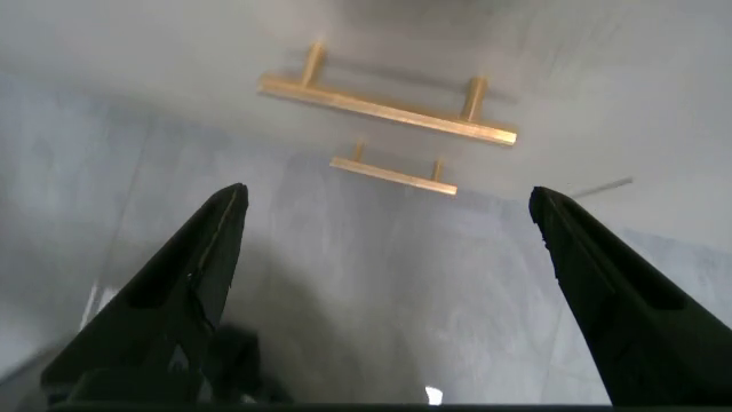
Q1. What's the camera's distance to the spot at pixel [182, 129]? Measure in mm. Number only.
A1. 713

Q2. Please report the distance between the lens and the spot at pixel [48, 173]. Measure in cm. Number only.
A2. 73.2

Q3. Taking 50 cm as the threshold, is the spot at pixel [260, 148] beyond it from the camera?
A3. Yes

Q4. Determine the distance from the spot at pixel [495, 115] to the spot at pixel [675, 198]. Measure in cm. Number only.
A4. 20.8

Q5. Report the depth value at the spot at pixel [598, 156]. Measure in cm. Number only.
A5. 26.9

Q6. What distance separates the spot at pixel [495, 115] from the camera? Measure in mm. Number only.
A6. 242

